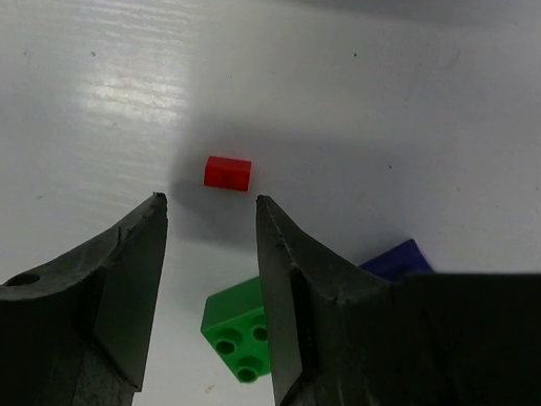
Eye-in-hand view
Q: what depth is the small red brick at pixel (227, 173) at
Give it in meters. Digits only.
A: 0.147
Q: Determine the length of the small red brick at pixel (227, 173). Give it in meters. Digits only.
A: 0.017
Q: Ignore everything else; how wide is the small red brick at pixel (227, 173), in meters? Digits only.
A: 0.011
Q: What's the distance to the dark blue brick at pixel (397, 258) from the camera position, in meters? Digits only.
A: 0.155
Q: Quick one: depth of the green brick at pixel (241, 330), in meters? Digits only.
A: 0.158
